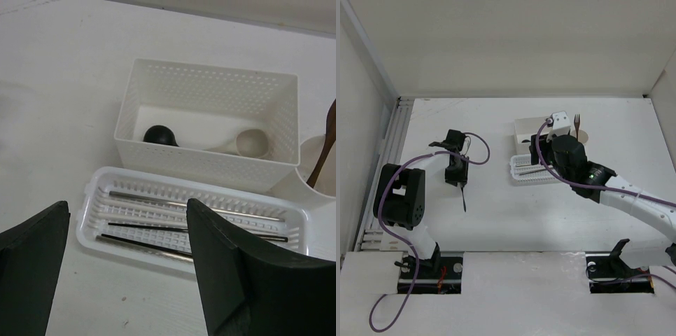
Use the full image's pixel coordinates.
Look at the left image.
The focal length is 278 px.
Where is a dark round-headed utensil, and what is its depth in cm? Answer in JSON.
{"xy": [160, 134], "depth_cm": 38.4}
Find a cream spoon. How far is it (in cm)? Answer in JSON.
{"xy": [249, 143], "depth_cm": 37.6}
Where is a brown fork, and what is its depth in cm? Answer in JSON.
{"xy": [331, 123], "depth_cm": 29.9}
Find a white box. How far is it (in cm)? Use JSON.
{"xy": [213, 90], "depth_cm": 37.9}
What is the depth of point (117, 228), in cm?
36.9
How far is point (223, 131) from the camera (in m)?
0.410
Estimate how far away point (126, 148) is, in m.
0.330
